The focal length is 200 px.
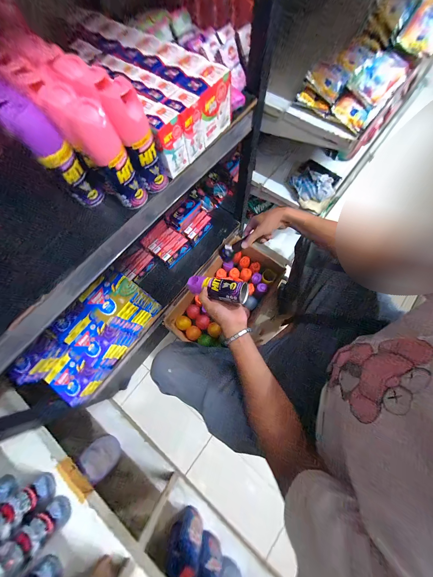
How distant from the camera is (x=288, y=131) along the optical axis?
0.55 metres

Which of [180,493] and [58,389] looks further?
[180,493]

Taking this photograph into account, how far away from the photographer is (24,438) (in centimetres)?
57.6

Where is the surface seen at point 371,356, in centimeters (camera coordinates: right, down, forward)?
(22.6, 9.9, 28.7)

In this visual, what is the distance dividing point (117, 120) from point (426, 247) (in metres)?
2.20

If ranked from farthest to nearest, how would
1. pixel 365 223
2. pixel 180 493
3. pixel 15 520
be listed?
pixel 365 223
pixel 180 493
pixel 15 520

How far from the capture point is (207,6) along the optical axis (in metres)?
0.50

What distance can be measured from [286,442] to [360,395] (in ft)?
0.52

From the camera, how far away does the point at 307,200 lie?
680 mm

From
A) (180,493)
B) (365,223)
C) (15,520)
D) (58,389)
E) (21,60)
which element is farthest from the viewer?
(365,223)

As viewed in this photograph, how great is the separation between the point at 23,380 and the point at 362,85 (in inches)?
45.78

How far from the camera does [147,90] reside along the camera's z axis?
346mm

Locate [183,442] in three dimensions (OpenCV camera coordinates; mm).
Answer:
(-155, 712, 914)

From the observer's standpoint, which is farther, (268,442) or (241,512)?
(241,512)

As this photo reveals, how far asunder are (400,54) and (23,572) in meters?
1.45

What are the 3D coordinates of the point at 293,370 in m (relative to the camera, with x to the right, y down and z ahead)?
(0.166, 0.177, 0.426)

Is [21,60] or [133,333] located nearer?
[21,60]

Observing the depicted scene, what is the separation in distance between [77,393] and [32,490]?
217 mm

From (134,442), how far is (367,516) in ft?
3.10

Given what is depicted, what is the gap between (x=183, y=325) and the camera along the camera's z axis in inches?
36.06

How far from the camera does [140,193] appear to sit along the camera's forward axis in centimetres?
35.4

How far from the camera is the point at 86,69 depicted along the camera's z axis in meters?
0.28

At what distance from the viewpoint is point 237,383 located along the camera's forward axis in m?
0.42
